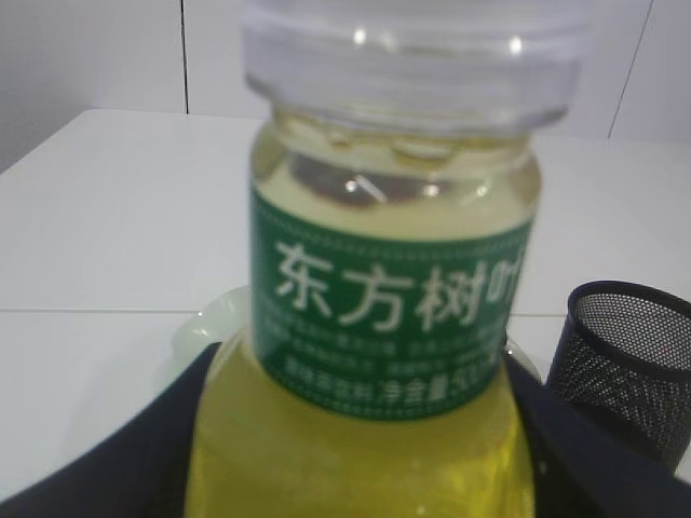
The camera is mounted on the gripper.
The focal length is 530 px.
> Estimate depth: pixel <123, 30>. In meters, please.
0.853 m
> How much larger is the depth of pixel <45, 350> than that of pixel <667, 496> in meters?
0.319 m
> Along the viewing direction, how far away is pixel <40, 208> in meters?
0.581 m
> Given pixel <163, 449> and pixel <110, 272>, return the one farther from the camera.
Pixel <110, 272>
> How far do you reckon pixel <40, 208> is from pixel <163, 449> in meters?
0.592 m
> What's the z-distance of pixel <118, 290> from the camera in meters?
0.456 m
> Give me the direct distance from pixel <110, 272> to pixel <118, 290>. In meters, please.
0.033 m
